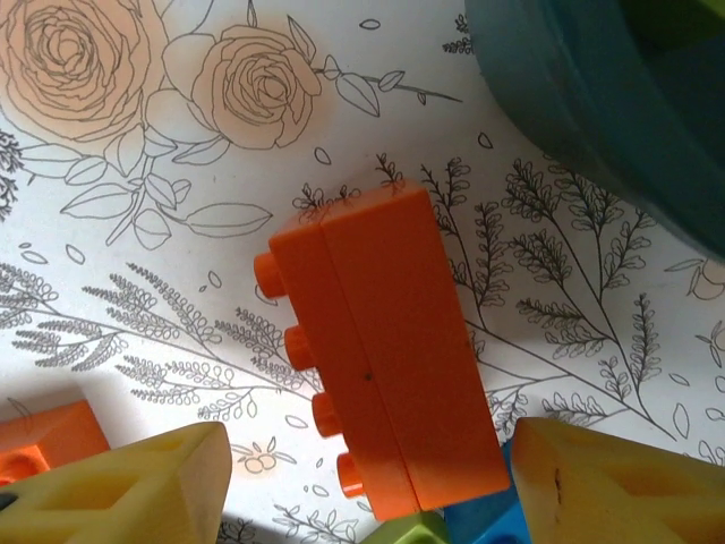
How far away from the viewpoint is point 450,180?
0.104 m

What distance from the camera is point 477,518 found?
114mm

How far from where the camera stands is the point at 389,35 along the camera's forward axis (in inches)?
3.77

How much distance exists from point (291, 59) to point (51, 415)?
0.108 meters

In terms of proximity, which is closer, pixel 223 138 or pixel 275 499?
pixel 223 138

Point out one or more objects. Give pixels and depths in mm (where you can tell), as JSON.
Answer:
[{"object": "teal tub", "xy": [589, 102]}, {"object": "worktop", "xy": [147, 147], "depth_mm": 102}, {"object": "orange lego", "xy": [380, 374], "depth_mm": 82}]

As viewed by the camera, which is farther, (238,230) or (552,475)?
(238,230)

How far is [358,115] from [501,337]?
0.066 m

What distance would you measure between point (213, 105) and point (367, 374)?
68 mm

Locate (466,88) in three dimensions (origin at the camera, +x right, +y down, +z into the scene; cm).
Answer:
(2.3, -4.1, 9.9)

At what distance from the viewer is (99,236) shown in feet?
0.351

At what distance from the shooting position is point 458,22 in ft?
0.312

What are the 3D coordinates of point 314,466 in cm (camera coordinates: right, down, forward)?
(-1.5, 5.5, 12.5)

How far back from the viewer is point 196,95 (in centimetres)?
9.9

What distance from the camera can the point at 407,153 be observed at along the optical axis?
0.102 m

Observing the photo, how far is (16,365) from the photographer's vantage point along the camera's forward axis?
116mm

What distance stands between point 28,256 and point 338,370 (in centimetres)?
8.5

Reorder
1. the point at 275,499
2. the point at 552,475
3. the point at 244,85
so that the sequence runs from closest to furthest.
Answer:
the point at 552,475 → the point at 244,85 → the point at 275,499
